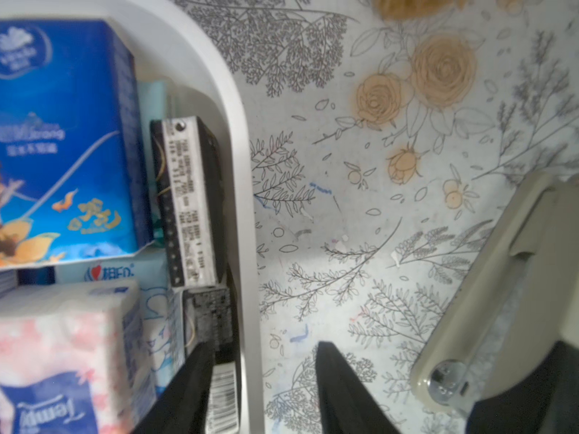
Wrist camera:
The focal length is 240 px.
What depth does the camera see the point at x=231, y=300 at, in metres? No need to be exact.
0.10 metres
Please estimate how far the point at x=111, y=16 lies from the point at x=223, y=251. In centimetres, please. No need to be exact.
8 centimetres
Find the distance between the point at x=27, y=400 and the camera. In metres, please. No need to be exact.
0.08 metres
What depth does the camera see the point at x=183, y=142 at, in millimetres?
89 millimetres
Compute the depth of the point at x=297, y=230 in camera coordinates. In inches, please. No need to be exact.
6 inches
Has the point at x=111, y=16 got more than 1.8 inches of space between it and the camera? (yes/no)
yes
